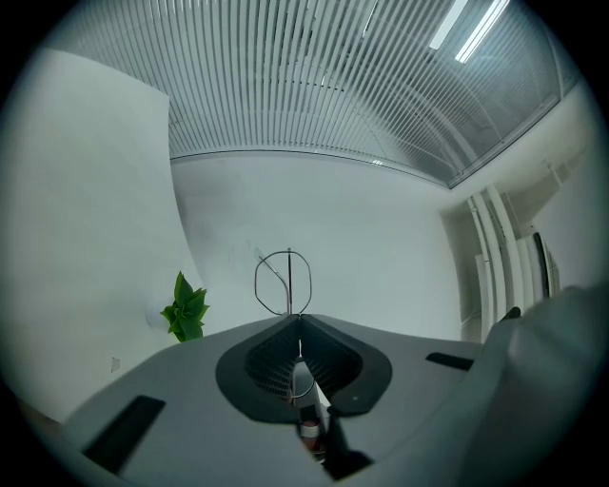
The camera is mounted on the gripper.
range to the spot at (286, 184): 0.631 m
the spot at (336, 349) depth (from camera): 0.065 m
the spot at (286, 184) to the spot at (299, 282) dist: 0.456 m
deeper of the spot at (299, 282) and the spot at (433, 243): The spot at (433, 243)
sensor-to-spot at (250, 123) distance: 0.395 m
